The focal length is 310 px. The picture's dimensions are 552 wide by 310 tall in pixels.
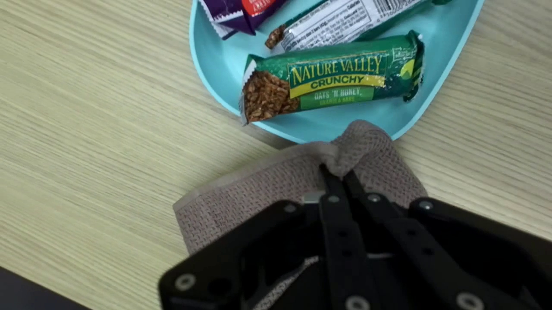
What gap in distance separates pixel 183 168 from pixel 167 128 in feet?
0.131

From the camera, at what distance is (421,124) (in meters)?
0.254

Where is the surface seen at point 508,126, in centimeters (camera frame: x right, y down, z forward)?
(17.8, -1.9, 24.4)

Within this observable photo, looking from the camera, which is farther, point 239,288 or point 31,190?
point 31,190

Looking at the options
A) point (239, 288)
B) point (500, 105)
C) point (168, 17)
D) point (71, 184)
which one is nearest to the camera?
point (239, 288)

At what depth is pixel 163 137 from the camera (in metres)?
0.295

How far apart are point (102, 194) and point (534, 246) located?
0.344m

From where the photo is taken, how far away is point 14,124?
1.044 ft

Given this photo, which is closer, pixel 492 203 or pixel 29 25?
pixel 492 203

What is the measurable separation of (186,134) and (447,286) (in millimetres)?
255

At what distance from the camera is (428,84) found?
0.224 meters

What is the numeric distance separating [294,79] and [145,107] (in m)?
0.155

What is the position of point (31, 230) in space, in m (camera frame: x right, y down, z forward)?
(-0.275, 0.089, 0.350)

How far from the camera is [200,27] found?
0.239m

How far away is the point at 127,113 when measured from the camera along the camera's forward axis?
0.967ft

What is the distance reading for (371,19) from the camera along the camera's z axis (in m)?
0.213

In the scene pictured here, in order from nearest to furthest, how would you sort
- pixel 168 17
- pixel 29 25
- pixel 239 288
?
pixel 239 288 → pixel 168 17 → pixel 29 25

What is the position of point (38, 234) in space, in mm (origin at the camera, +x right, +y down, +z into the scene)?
(-268, 92, 350)

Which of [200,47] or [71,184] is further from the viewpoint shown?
[71,184]

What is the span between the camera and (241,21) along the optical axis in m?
0.227

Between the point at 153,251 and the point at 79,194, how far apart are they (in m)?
0.097

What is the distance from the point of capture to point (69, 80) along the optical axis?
29.6 centimetres

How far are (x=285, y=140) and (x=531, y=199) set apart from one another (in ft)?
0.674
